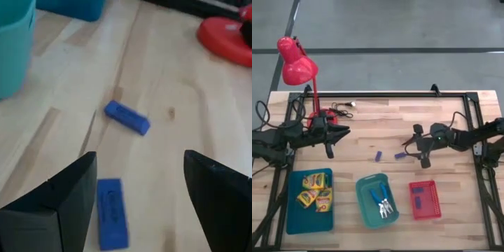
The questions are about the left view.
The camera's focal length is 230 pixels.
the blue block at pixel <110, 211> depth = 6 in
